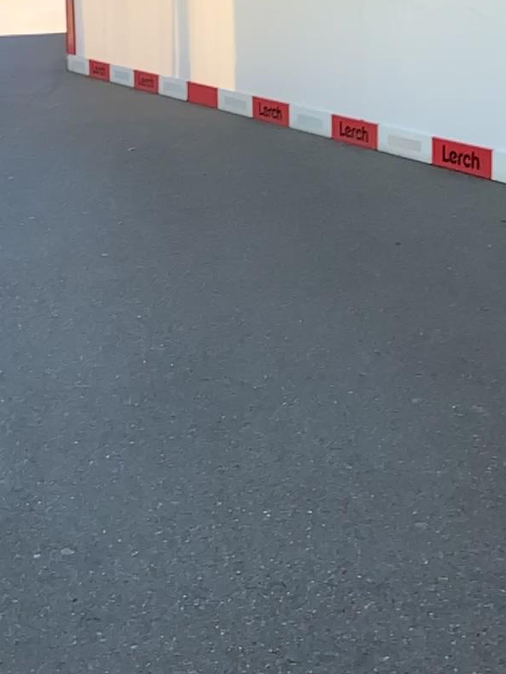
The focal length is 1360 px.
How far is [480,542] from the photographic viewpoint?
3135mm

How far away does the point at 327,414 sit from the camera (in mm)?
3864

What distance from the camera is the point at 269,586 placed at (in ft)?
9.69

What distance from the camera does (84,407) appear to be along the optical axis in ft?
12.9

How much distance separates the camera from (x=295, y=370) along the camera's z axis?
13.8ft

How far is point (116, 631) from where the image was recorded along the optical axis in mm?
2786
